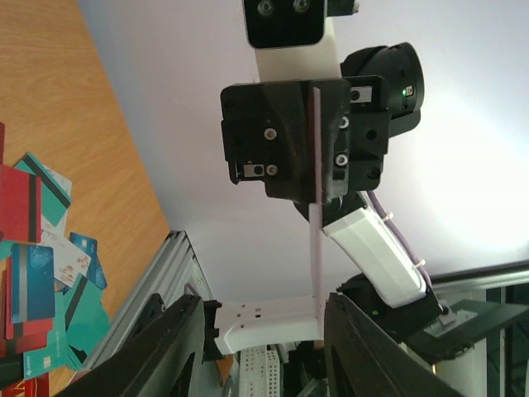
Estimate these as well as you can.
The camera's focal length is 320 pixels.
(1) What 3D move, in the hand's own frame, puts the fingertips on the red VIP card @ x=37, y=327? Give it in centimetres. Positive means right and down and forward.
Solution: (-25.5, 21.6, 18.4)
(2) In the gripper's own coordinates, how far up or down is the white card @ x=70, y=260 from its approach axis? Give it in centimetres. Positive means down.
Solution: 19.4
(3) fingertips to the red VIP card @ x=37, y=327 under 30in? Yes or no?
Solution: yes
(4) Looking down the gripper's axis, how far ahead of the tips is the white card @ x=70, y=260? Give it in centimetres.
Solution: 27.3
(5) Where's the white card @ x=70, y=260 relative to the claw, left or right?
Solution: left
